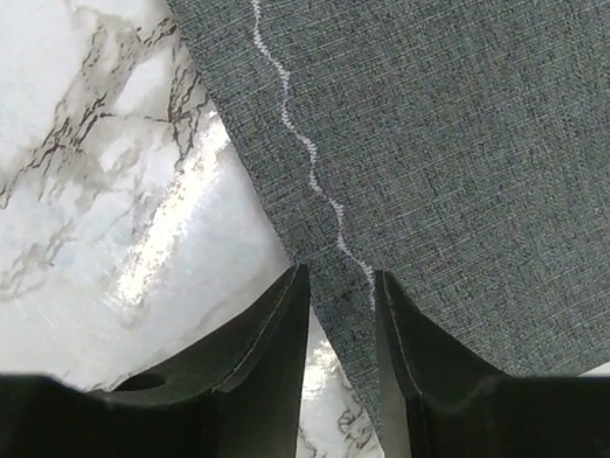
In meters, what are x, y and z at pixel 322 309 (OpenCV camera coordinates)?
(0.006, 0.027, 0.179)

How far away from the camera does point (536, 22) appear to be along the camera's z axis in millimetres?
160

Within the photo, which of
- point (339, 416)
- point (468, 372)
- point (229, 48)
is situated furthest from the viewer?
point (339, 416)

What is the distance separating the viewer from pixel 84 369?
0.629 ft

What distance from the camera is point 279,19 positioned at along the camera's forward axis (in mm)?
162

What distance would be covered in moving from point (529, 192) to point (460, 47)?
5.2cm

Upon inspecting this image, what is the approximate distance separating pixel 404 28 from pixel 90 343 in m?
0.147

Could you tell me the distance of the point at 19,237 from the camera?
0.589ft

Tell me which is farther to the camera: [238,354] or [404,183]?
[404,183]

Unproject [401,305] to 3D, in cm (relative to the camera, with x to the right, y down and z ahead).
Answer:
(2.0, 1.6, 11.2)

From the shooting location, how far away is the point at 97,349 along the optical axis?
0.623 ft

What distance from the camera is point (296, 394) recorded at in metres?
0.126

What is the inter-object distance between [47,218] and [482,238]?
0.141 metres

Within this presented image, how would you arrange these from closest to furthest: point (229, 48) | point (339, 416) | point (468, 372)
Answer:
point (468, 372) → point (229, 48) → point (339, 416)

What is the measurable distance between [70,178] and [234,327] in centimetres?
10.0

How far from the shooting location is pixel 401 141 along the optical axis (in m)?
0.169

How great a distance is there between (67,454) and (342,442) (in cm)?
17.6

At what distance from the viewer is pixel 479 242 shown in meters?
0.174

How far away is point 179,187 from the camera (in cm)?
17.6

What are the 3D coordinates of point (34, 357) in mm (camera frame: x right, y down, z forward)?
(-90, 43, 190)

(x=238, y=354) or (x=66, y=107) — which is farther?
(x=66, y=107)

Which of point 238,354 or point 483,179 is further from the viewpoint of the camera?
point 483,179

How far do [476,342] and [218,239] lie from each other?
0.094m
